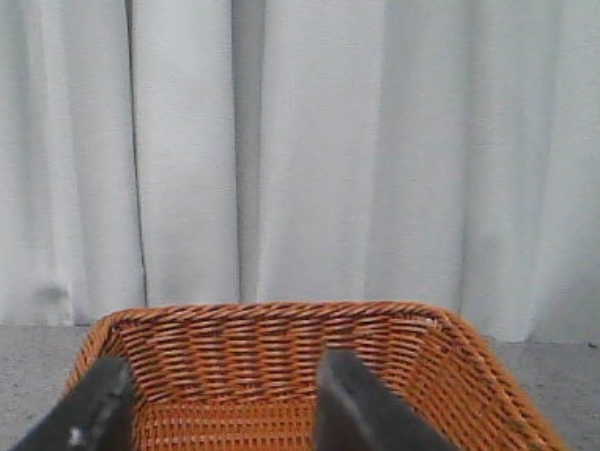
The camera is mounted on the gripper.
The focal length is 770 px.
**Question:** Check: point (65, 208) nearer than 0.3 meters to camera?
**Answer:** No

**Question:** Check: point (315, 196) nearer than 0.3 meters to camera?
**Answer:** No

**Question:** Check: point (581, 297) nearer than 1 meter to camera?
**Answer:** Yes

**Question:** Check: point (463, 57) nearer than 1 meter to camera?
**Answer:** Yes

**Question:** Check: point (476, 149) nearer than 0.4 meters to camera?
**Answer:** No

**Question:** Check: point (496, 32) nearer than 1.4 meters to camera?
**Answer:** Yes

